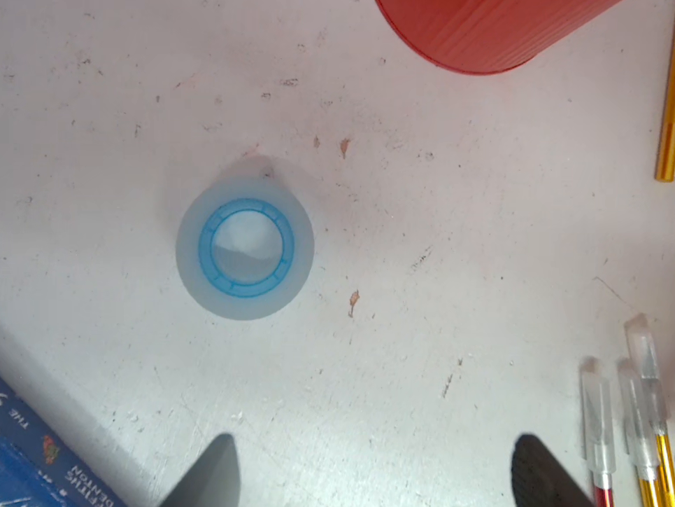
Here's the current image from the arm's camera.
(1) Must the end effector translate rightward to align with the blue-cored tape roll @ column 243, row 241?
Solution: no
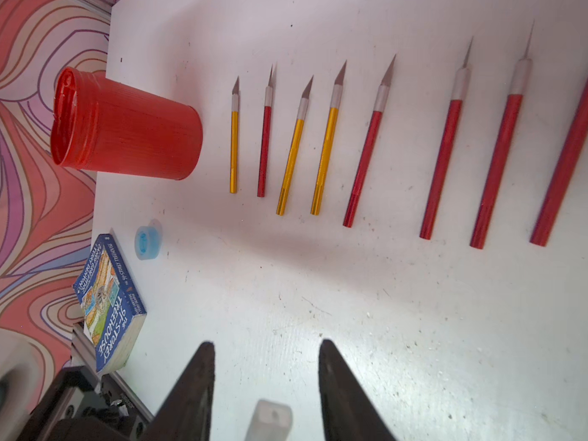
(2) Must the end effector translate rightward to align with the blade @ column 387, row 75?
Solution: yes
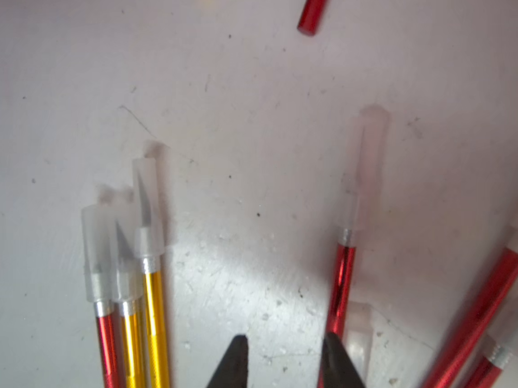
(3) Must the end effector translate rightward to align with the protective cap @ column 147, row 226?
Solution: no
